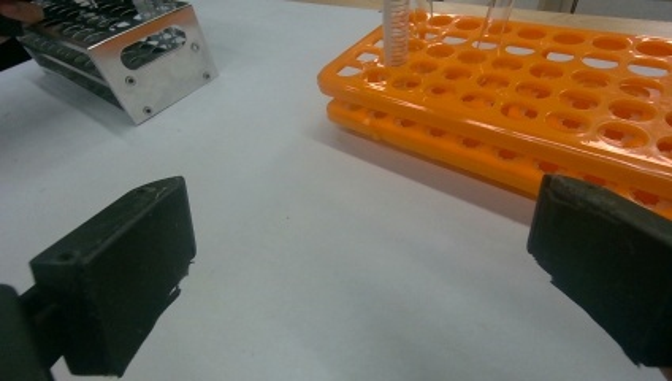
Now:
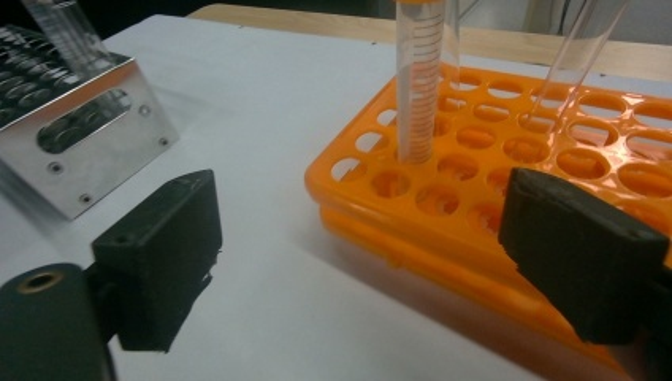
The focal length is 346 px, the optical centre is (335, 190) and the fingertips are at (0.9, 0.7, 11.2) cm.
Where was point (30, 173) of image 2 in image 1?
[114, 81]
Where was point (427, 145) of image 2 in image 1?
[403, 55]
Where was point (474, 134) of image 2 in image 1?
[439, 50]
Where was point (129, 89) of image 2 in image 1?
[185, 28]
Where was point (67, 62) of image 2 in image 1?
[138, 6]
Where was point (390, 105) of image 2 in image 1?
[380, 37]
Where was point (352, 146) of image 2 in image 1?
[353, 59]
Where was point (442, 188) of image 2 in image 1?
[412, 76]
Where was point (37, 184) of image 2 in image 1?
[117, 91]
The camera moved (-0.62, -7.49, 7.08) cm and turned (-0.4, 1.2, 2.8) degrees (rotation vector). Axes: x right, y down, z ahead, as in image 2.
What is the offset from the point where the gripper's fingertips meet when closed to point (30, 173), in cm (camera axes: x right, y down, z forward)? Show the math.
In image 1: (114, 81)
Lens distortion: small
Without the rotation = (114, 81) rotated by (0.4, -1.2, -2.8) degrees = (98, 88)
Parallax in y = 88 − 173 = -85 px
Pixels from centre = 88 − 190 = -102 px
Depth = (focal length × move down − pixels from centre × move ahead) ÷ parallax = (346 × (-7.49) − (-102) × 7.08) ÷ (-85) = (-2591.54 − (-722.16)) ÷ (-85) = -1869.38 ÷ (-85) = 22.0 cm
Right of the camera ≈ -19.6 cm
Down from the camera ≈ -1.0 cm
From the fingertips = (right, down, depth) − fingertips = (-19.6, -1.0, 22.0) − (0.9, 0.7, 11.2) = (-20.5, -1.7, 10.8) cm
Would the fingertips close on that exact spot? no
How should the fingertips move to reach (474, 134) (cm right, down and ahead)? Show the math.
In image 1: (439, 50)
Lens distortion: small
Without the rotation = (439, 50) rotated by (0.4, -1.2, -2.8) degrees = (424, 43)
Parallax in y = 43 − 134 = -91 px
Pixels from centre = 43 − 190 = -147 px
Depth = (focal length × move down − pixels from centre × move ahead) ÷ parallax = (346 × (-7.49) − (-147) × 7.08) ÷ (-91) = (-2591.54 − (-1040.76)) ÷ (-91) = -1550.78 ÷ (-91) = 17.0 cm
Right of the camera = (x − centre x) × depth ÷ focal length = (474 − 335) × 17.0 ÷ 346 = 6.8 cm
Down from the camera = (y − centre y) × depth ÷ focal length = (134 − 190) × 17.0 ÷ 346 = -2.8 cm
From the fingertips = (right, down, depth) − fingertips = (6.8, -2.8, 17.0) − (0.9, 0.7, 11.2) = (5.9, -3.5, 5.8) cm
Would the fingertips close on that exact spot? no
